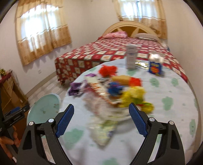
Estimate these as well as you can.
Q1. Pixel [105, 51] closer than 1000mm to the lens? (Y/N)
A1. Y

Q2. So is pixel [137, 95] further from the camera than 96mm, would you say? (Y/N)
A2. Y

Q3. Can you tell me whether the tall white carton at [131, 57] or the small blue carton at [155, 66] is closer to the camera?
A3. The small blue carton

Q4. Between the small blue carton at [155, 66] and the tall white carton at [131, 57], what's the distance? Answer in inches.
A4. 5.2in

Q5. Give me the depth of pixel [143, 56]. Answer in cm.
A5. 51.5cm

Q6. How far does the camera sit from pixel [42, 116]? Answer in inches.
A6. 12.4in

